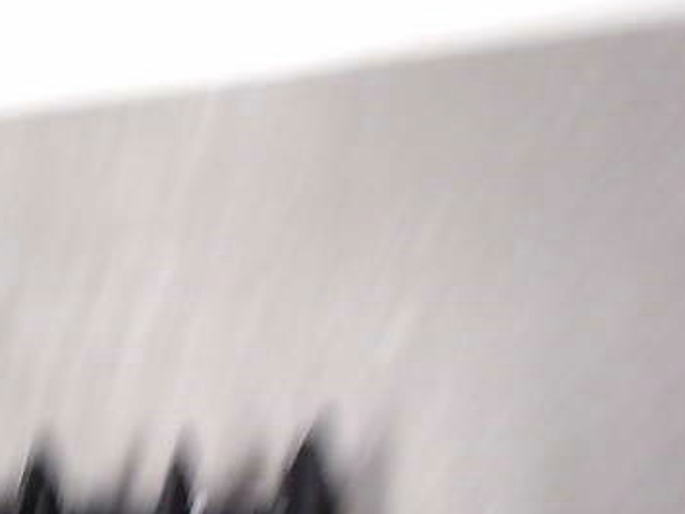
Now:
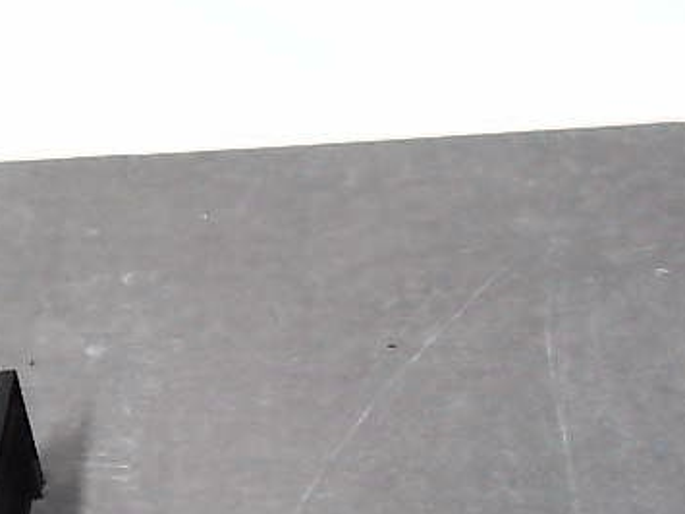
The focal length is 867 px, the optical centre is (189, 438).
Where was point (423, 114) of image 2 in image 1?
out of view
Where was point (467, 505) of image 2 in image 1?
out of view
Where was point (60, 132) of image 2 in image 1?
[330, 44]
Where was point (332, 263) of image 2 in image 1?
[678, 218]
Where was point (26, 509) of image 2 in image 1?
out of view
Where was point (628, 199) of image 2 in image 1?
out of view
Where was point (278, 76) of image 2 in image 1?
out of view
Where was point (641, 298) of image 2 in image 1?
out of view
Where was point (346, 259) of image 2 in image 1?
out of view
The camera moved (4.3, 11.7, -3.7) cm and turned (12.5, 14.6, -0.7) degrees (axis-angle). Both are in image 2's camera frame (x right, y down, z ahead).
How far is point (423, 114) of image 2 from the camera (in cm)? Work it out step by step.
Match in image 1: out of view, so can't triangulate
Depth ~ 74.0 cm
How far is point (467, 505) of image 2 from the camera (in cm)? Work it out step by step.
Match in image 1: out of view, so can't triangulate
Depth ~ 43.9 cm
